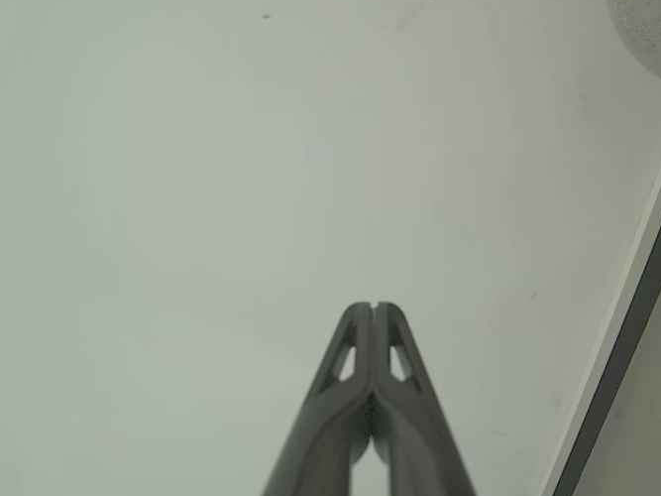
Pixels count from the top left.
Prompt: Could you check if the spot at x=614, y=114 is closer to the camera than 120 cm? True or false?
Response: true

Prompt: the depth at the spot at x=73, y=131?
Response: ~63.4 cm

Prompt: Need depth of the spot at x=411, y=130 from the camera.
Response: ~61.3 cm

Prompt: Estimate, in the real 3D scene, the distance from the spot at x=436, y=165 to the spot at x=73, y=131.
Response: ~45.3 cm

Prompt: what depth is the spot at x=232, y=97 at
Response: ~60.9 cm

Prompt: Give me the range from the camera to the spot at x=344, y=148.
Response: ~62.7 cm

